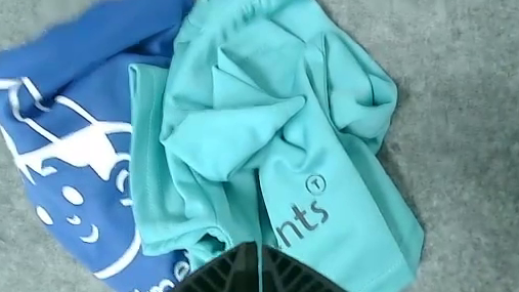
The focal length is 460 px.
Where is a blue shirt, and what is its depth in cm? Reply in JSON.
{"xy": [72, 165], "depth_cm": 24.8}
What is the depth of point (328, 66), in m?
0.261
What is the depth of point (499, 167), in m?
0.273
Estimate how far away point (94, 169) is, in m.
0.251
